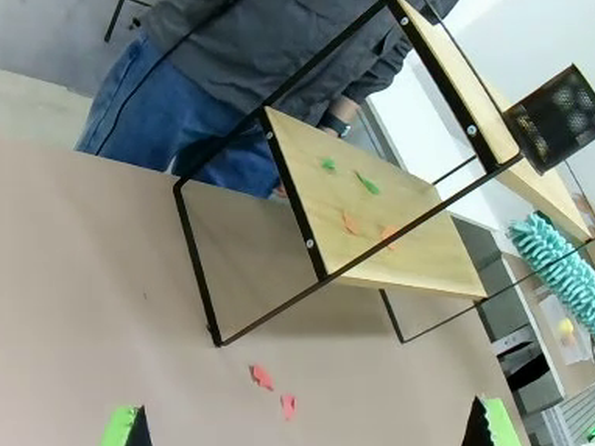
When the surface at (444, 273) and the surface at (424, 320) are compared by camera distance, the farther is the surface at (424, 320).
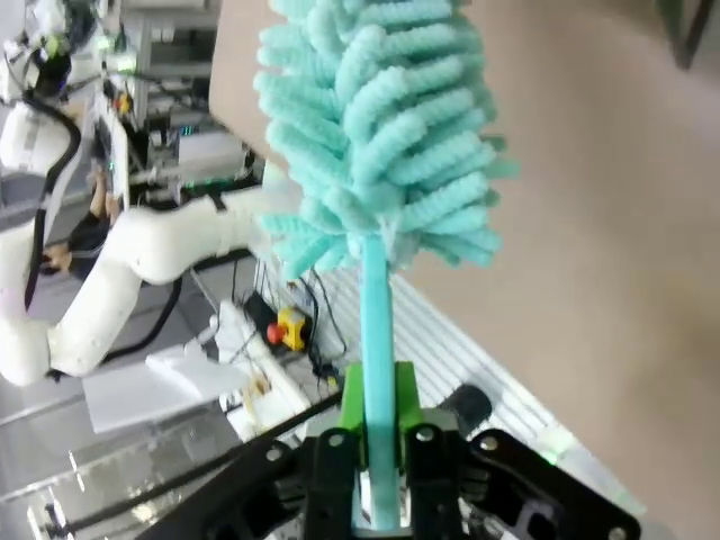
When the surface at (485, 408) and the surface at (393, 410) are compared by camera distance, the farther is the surface at (485, 408).
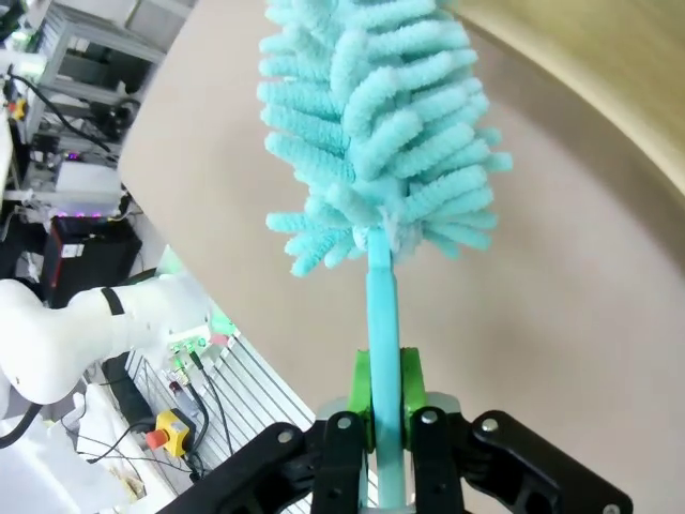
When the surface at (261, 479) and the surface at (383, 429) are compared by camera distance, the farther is the surface at (383, 429).
